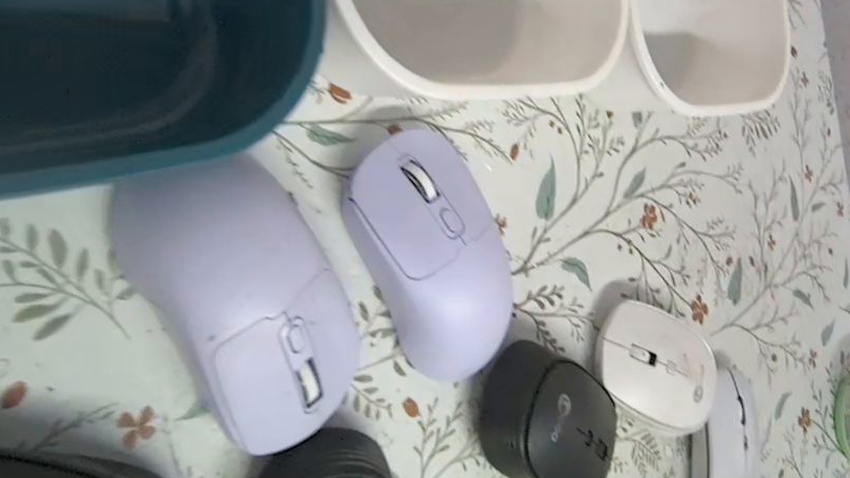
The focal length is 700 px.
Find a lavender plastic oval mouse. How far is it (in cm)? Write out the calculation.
Pixel: (431, 245)
Opposite edges: (383, 140), (486, 365)
Size in the image = √((486 - 383)² + (365 - 140)²) = 247 px
True size ≈ 10.6 cm
Distance = focal length · true size / size in the image = 700 · 10.6 / 247 = 30.0 cm
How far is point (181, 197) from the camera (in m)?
0.24
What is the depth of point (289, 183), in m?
0.29
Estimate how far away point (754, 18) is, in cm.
47.4
